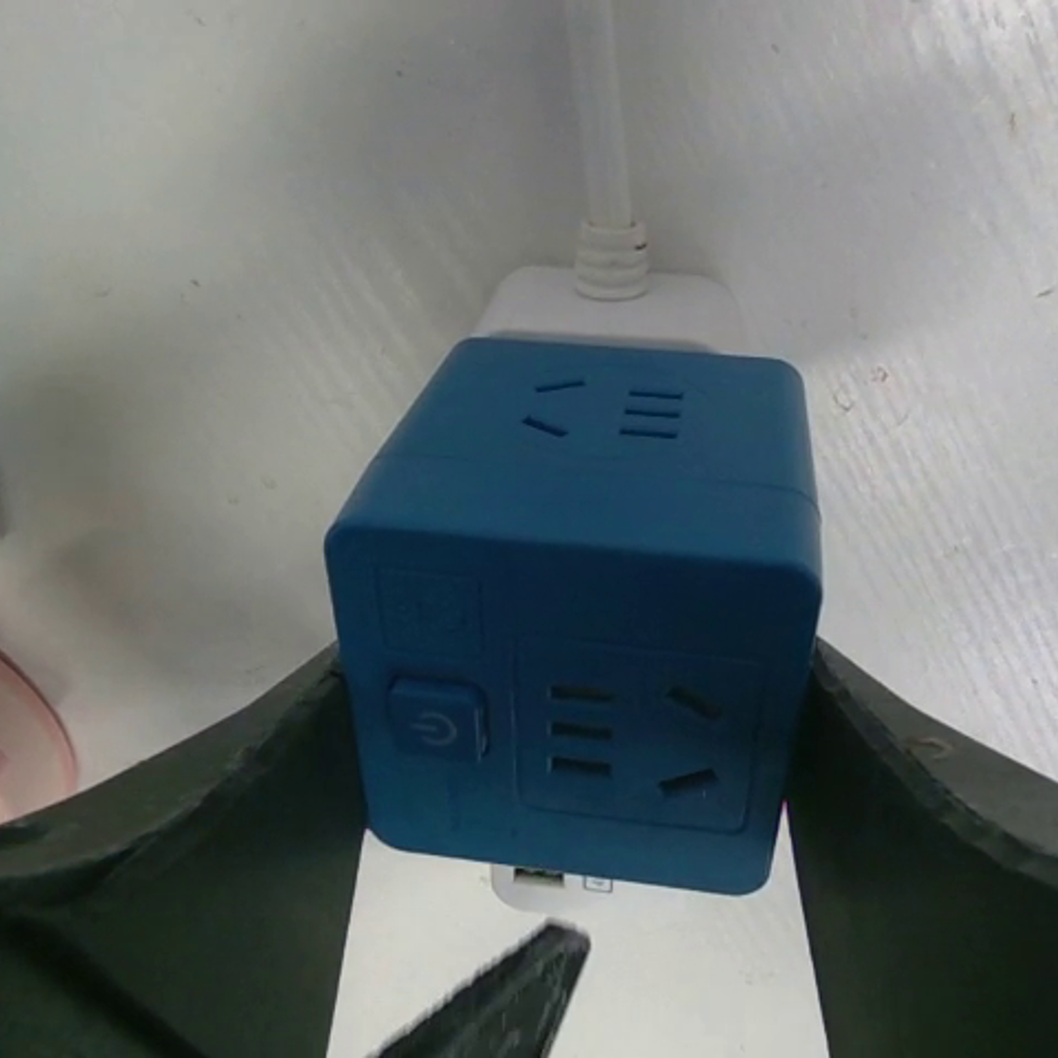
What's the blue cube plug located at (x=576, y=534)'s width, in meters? 0.058 meters
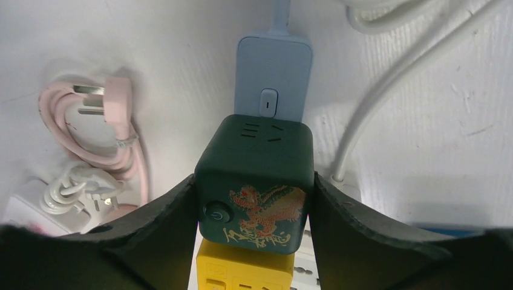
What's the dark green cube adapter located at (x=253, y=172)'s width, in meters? 0.054 meters
